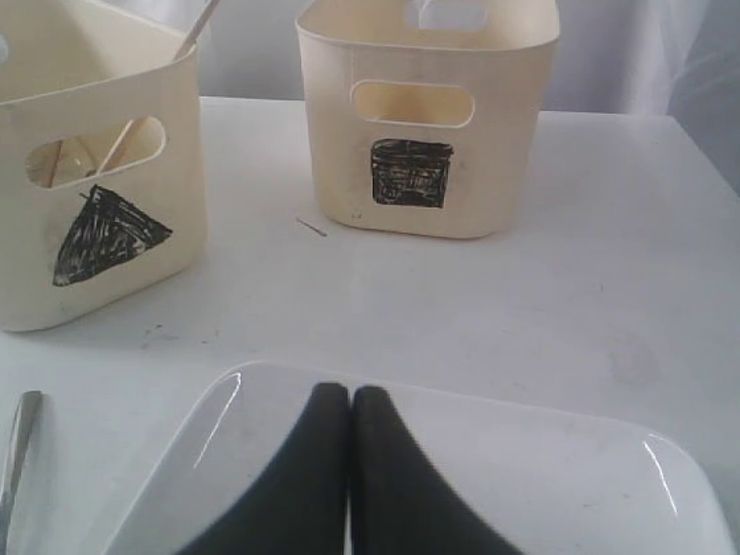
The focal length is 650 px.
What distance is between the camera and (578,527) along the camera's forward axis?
30.2 cm

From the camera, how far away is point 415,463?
90mm

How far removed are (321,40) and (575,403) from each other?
0.268 metres

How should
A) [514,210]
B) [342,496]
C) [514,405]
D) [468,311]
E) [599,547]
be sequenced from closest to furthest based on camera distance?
[342,496] < [599,547] < [514,405] < [468,311] < [514,210]

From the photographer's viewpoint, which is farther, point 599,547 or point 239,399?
point 239,399

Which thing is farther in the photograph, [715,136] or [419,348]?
[715,136]

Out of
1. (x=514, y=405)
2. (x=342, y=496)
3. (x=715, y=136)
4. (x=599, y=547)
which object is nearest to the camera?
(x=342, y=496)

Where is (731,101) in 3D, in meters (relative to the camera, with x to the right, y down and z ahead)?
(0.415, -0.204, 0.766)

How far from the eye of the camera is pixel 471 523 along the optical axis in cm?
7.7

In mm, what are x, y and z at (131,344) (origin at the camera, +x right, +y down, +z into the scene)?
(-149, 42, 404)

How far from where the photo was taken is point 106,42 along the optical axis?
48.4cm

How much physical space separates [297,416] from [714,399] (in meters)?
0.227

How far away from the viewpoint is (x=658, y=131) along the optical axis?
671 millimetres

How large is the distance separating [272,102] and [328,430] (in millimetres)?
696

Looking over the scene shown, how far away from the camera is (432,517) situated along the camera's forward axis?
0.077 meters

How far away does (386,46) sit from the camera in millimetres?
402

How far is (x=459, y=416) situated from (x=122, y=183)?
23.7 cm

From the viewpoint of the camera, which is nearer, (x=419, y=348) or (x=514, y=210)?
(x=419, y=348)

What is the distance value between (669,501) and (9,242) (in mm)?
366

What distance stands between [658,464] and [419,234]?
0.241 meters

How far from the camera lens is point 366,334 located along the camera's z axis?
0.411 metres

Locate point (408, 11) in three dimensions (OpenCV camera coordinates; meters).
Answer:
(0.039, -0.267, 0.650)

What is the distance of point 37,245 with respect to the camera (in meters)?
0.371
